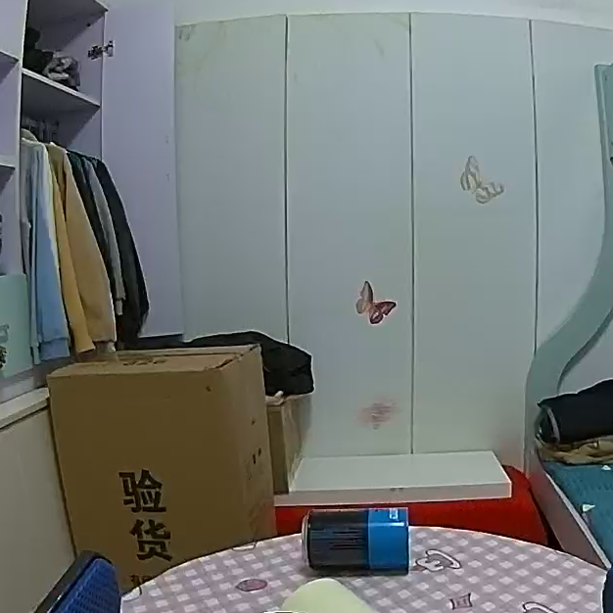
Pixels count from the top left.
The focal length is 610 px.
Estimate the width of the blue-black can at (x=350, y=540): is it below 10 centimetres?
A. No B. Yes
B. Yes
Horizontally, relative to the cardboard box at (x=160, y=438), is the blue-black can at (x=350, y=540) left or right in the picture?
A. left B. right
B. right
The cardboard box at (x=160, y=438) doesn't move, so does the blue-black can at (x=350, y=540) have to travel farther from the camera or closer to the camera to get to it?
A. closer B. farther
B. farther
Regarding the picture, is the blue-black can at (x=350, y=540) down or up from the cardboard box at (x=160, y=438)?
A. down B. up
A. down
